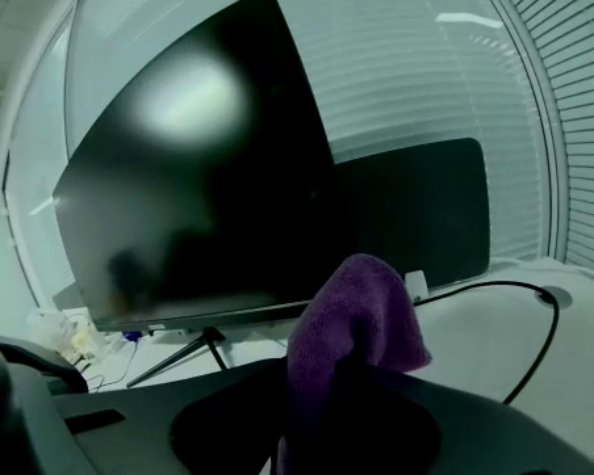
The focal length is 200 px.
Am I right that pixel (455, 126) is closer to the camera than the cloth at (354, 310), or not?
nope
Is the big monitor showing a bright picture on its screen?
No, the screen is dark and only shows reflections.
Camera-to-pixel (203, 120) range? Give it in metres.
0.18 m
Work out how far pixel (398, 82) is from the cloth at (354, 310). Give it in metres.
0.38 m
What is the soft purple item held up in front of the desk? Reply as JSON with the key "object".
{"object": "cloth"}
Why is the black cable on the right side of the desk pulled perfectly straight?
It isn't straight; the black cable on the right curves around in a loop.
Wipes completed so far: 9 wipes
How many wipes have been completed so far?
So far, 9 wipes have been completed.
